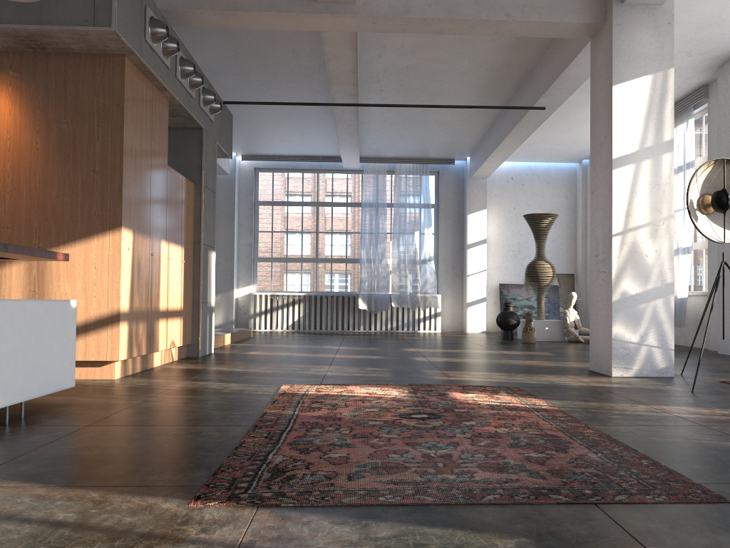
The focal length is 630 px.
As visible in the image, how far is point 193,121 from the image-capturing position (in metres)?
7.24

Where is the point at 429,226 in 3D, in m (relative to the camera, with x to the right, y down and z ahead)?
(0.86, -1.40, 14.46)

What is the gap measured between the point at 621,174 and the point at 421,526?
4817 mm

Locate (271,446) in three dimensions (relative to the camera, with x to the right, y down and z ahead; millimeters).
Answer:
(-543, 714, 2846)

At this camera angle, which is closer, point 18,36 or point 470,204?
point 18,36

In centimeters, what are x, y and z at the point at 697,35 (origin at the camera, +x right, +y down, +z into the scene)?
(374, -309, 774)

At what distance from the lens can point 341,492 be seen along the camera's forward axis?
216 cm

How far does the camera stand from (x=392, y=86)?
381 inches

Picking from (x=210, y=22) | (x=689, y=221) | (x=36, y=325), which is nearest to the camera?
(x=36, y=325)

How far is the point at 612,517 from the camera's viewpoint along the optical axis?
1.95m

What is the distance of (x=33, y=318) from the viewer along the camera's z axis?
3.49m

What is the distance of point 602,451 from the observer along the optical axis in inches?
111

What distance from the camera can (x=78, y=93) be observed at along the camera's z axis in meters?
5.24

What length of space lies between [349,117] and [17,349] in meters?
7.08

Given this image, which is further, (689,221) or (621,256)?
(689,221)

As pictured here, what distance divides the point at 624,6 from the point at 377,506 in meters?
5.56

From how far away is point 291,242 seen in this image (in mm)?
14539

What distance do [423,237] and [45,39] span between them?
10108 mm

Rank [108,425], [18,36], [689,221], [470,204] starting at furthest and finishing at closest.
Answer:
1. [470,204]
2. [689,221]
3. [18,36]
4. [108,425]

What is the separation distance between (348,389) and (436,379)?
1.13 m

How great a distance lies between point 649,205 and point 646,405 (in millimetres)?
2407

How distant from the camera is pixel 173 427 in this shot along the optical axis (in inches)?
129
